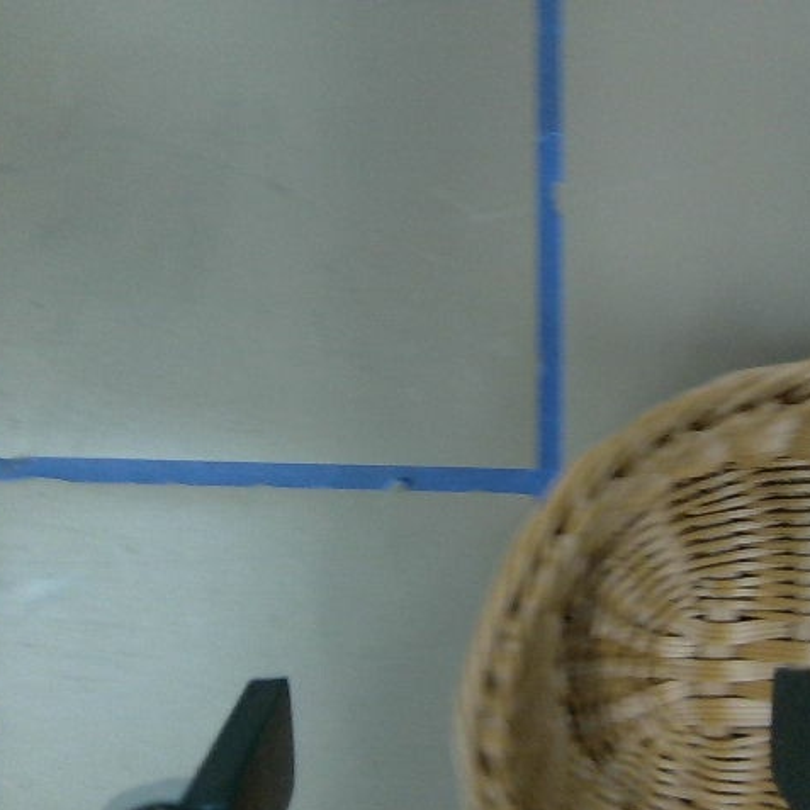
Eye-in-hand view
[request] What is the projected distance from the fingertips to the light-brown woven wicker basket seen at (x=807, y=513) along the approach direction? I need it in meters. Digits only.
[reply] 0.136
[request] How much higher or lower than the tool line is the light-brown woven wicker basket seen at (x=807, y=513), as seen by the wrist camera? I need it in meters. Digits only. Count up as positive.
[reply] 0.003
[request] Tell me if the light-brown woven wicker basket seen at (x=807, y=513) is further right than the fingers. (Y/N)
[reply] Y
